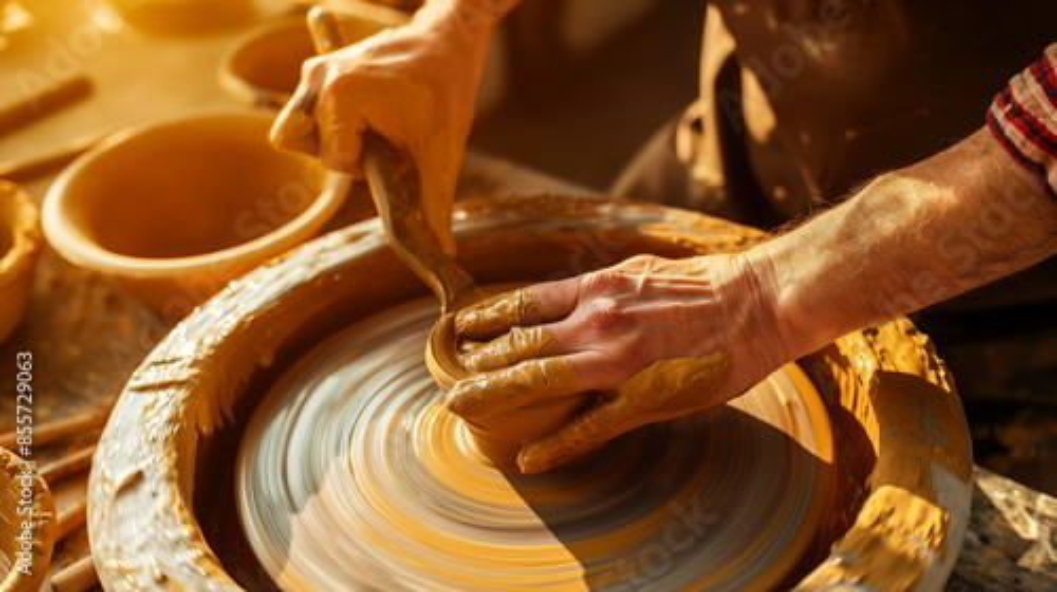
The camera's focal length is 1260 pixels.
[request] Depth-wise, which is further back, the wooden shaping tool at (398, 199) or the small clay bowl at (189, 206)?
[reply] the small clay bowl
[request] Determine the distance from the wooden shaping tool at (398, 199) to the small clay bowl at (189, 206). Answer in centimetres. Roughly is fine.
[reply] 31 cm
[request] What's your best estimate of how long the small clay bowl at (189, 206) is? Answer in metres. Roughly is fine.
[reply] 0.22 m
